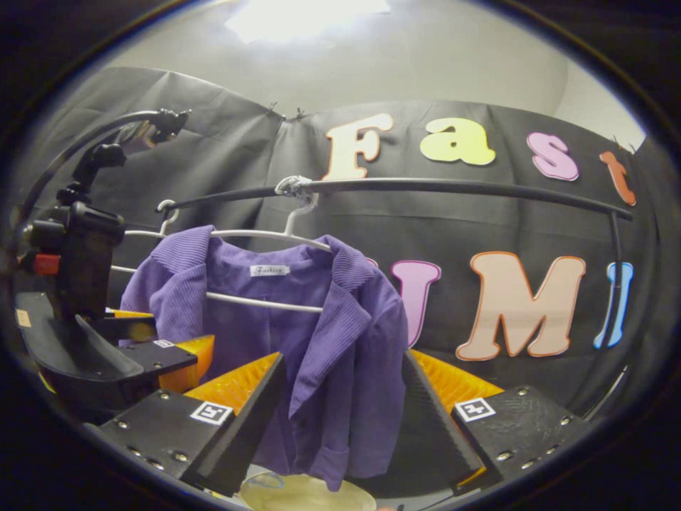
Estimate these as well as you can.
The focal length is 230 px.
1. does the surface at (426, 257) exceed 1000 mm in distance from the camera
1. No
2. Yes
1
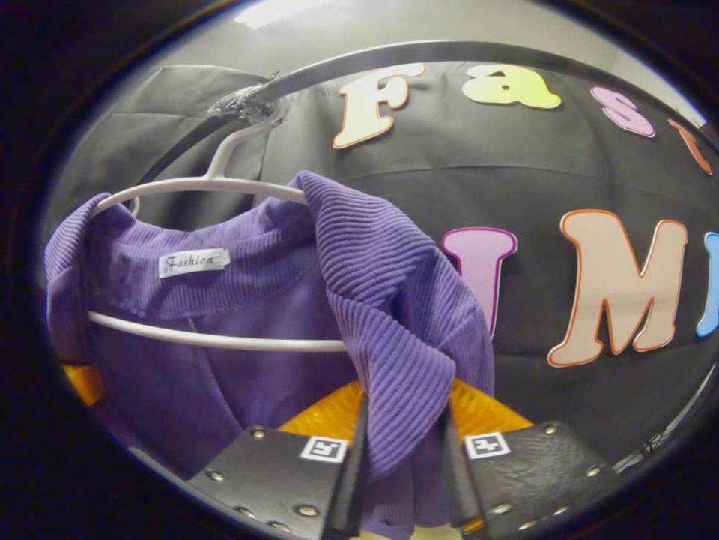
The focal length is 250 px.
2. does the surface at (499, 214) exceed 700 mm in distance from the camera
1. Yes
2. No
2
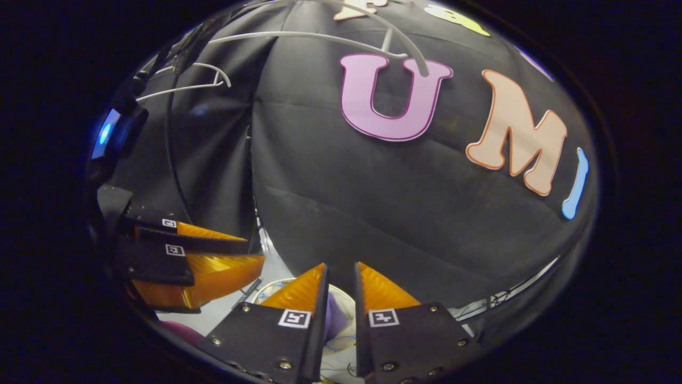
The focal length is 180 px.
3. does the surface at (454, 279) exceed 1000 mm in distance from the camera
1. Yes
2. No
2
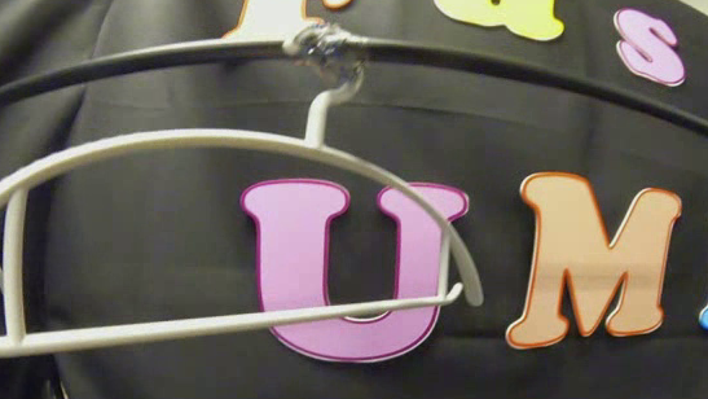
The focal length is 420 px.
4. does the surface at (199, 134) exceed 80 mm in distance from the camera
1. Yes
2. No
1
